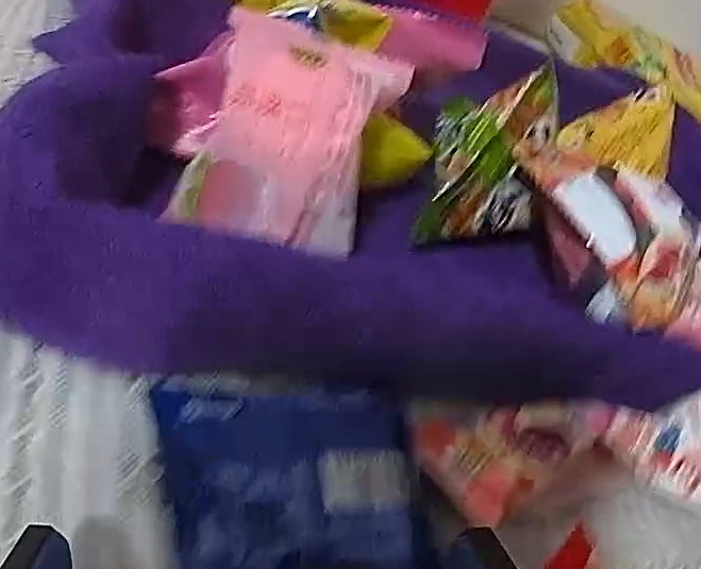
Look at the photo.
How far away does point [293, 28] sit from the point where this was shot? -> Roughly 17.5 centimeters.
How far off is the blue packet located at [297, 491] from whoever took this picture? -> Roughly 12.8 centimeters.
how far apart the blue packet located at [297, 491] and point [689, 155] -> Roughly 32.6 centimeters.
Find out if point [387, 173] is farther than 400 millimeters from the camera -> No.
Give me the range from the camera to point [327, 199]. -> Roughly 17.2 centimeters.
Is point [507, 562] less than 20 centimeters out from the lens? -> Yes.
